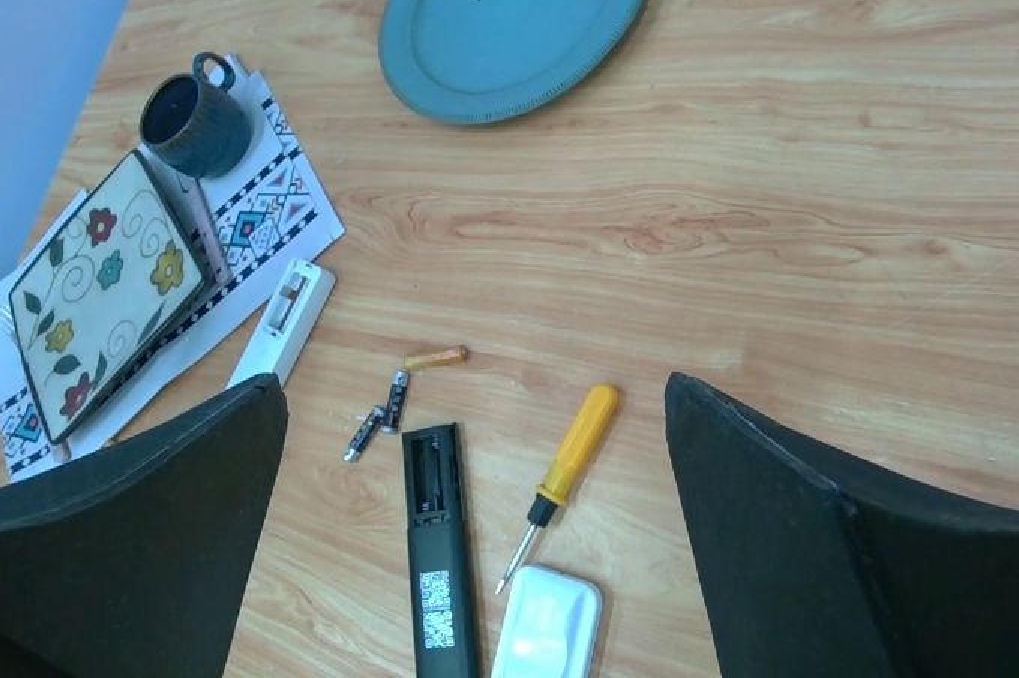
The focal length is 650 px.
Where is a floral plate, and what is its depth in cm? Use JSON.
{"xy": [111, 281], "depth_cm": 60.4}
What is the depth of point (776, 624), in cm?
9.3
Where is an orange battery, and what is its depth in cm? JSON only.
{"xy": [446, 356], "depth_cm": 42.5}
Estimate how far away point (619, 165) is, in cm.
42.0
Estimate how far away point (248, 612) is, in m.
0.443
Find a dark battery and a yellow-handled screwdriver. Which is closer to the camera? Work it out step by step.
Dark battery: pixel (398, 392), depth ≈ 43.3 cm
Yellow-handled screwdriver: pixel (598, 408), depth ≈ 36.4 cm
Comparison: 36.4 < 43.3
Closer to the camera: yellow-handled screwdriver
